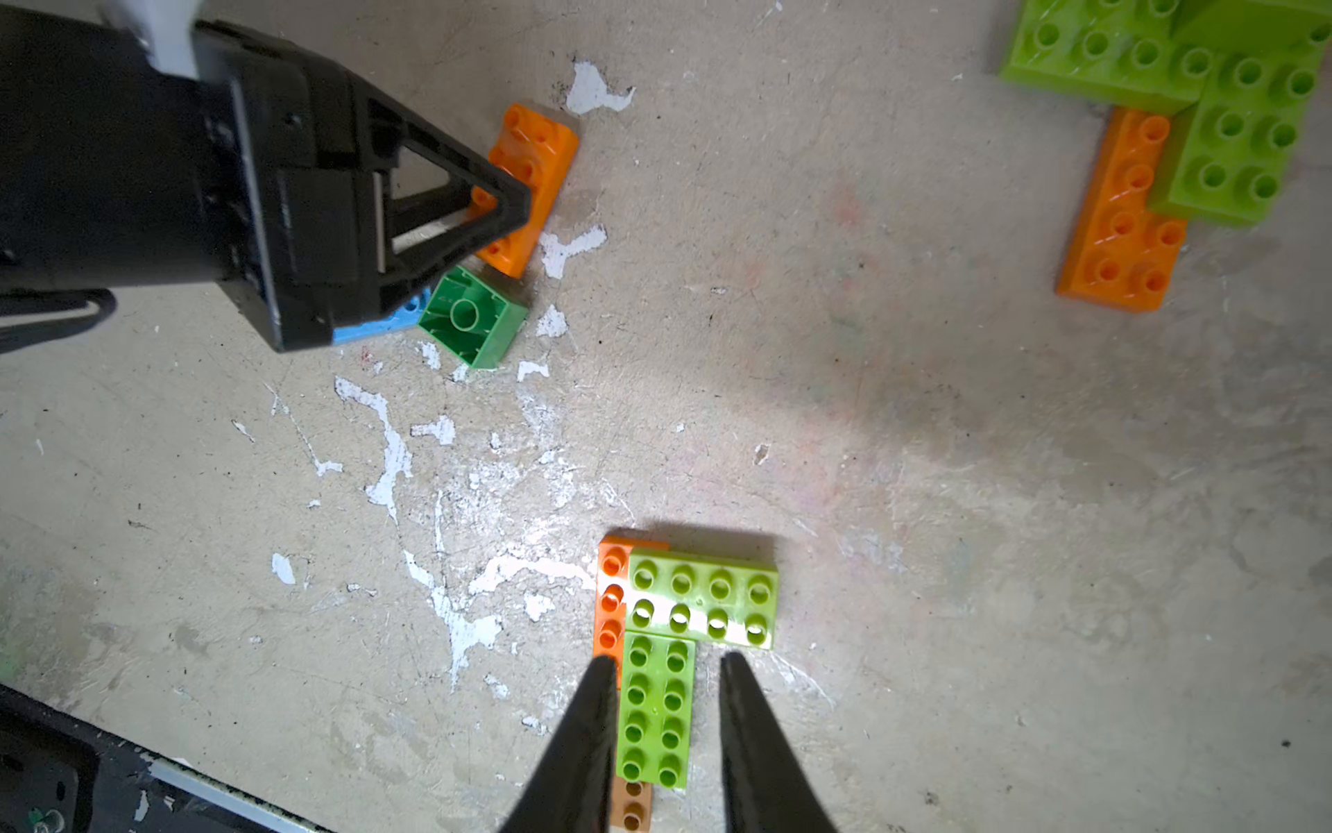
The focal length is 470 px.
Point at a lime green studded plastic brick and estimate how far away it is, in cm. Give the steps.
Position in the image: (654, 689)
Opposite edges: (650, 782), (661, 636)
Size in pixels = sqrt((661 - 650)^2 + (782 - 636)^2) = 146 px
Physical size: about 6.2 cm
Depth = focal length * physical size / size in pixels = 470 * 6.2 / 146 = 20.0 cm
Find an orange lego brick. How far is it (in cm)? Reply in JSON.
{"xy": [1126, 241], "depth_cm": 17.5}
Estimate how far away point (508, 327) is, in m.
0.208
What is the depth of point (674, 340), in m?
0.211
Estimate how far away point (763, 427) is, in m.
0.208
